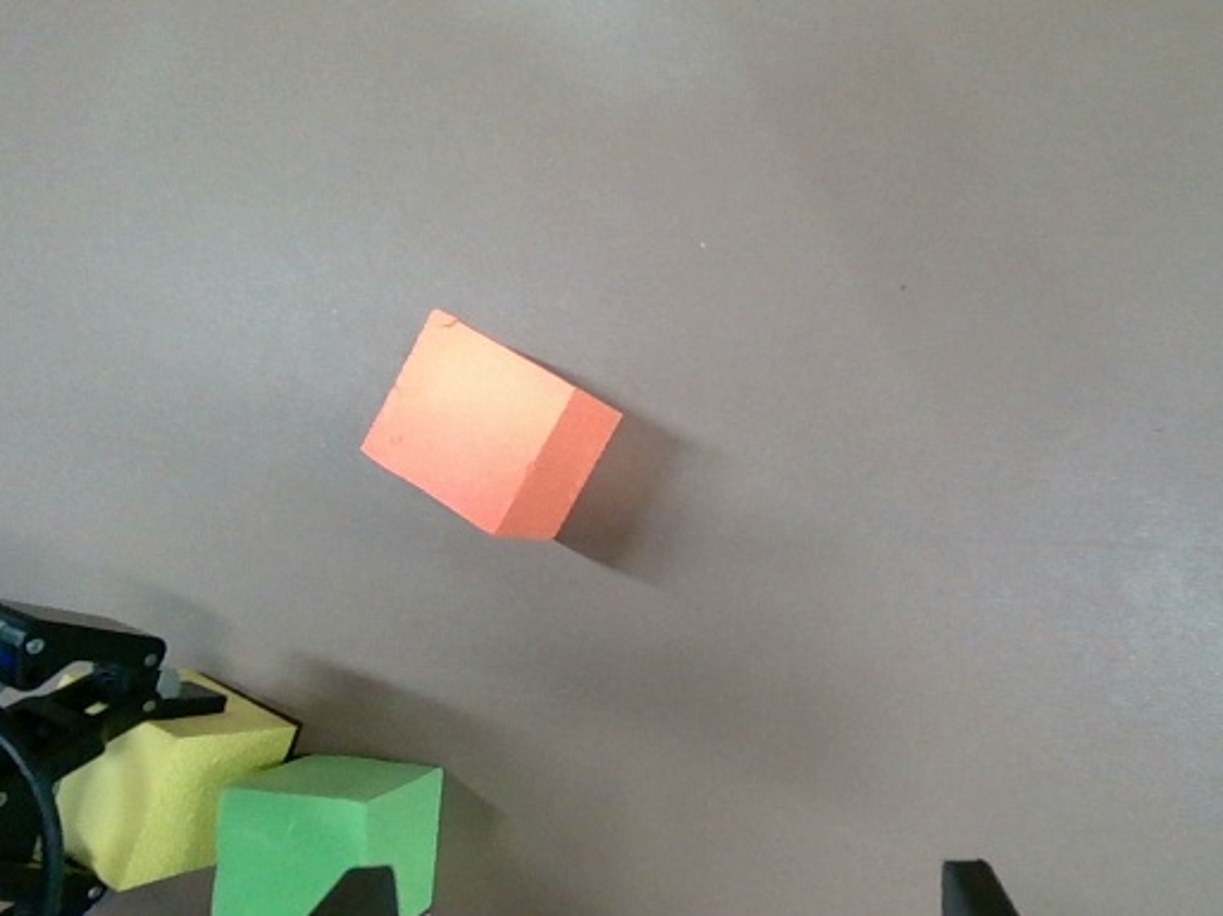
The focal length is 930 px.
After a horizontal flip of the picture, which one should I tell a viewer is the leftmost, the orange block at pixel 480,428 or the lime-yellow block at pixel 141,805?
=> the orange block
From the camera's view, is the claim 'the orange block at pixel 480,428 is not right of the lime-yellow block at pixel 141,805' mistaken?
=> yes
